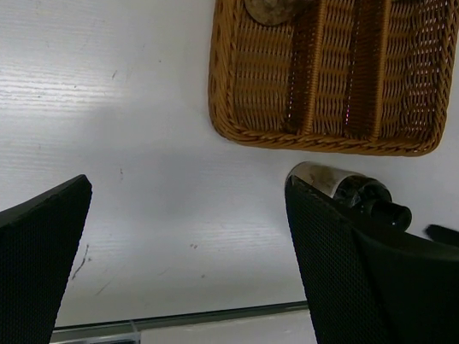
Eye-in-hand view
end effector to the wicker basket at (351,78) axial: 244 millimetres.
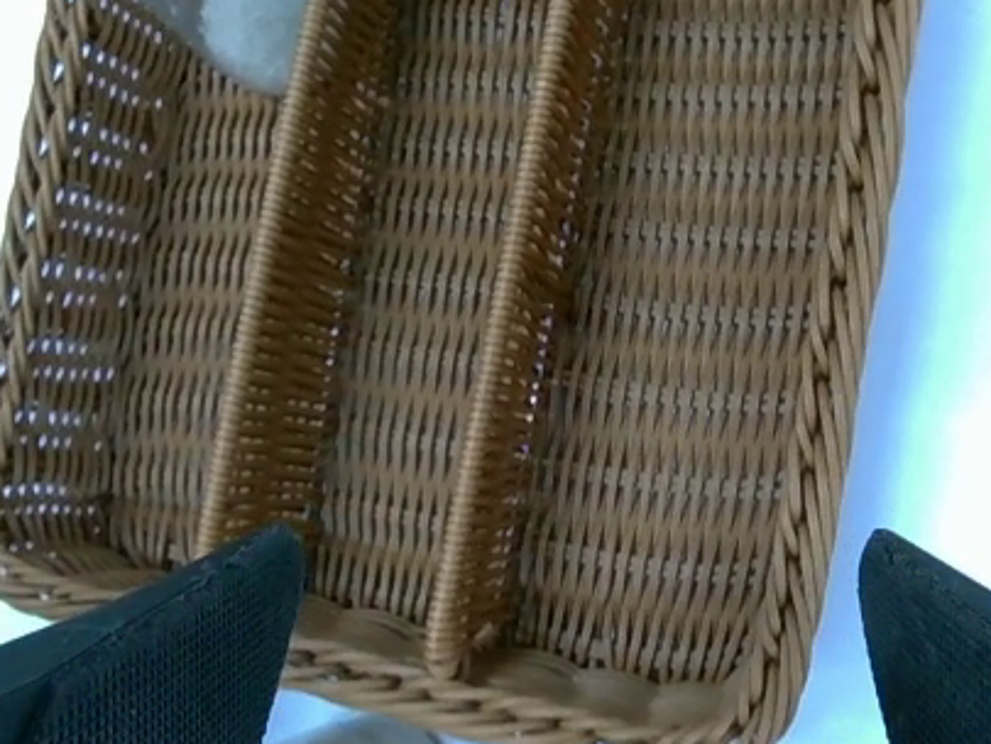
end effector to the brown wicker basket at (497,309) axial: 127 millimetres.
